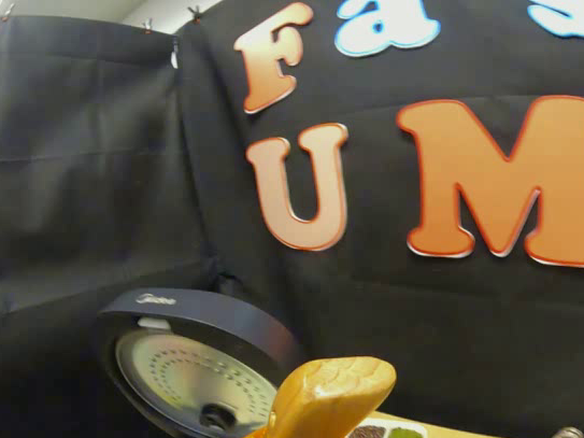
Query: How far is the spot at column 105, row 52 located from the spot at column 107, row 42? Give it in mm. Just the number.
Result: 60
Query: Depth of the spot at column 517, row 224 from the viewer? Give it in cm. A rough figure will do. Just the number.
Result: 49
